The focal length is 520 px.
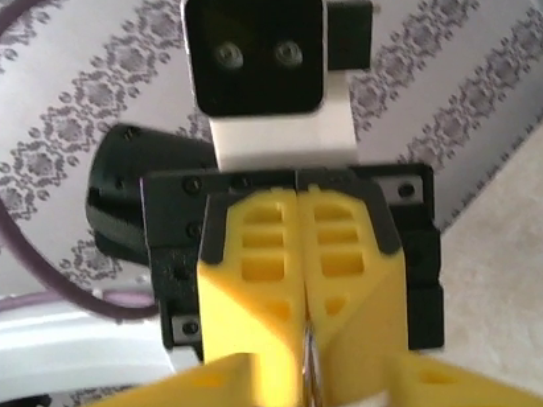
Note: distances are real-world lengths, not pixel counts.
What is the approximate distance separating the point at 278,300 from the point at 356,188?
54 millimetres

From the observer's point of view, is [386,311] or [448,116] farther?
[448,116]

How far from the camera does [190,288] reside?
0.611ft

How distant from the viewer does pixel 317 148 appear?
0.622 ft

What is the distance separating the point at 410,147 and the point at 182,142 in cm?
56.7

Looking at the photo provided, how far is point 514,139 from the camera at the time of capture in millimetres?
797

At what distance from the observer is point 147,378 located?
0.34 m

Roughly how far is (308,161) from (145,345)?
188mm

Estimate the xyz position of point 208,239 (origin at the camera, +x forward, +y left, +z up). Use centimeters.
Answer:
(13.7, 1.6, -0.9)

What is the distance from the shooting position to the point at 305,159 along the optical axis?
0.629ft

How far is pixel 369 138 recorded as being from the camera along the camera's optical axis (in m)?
0.76

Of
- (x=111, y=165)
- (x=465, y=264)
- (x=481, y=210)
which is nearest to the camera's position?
(x=111, y=165)

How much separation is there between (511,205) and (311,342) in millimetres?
634

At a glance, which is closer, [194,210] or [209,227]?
[209,227]

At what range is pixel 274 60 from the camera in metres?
0.16

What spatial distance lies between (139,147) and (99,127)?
0.47 meters

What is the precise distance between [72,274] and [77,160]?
0.16 m

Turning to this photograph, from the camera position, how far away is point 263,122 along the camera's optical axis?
186mm

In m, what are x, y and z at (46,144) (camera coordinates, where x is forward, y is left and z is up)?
(0.690, 0.287, 0.076)

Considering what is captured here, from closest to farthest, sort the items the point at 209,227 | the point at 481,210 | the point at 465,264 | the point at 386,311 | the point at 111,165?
the point at 386,311, the point at 209,227, the point at 111,165, the point at 465,264, the point at 481,210

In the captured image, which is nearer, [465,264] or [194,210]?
[194,210]

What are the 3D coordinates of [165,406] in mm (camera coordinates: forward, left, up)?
(74, 14, -28)

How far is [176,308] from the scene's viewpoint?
0.19 metres
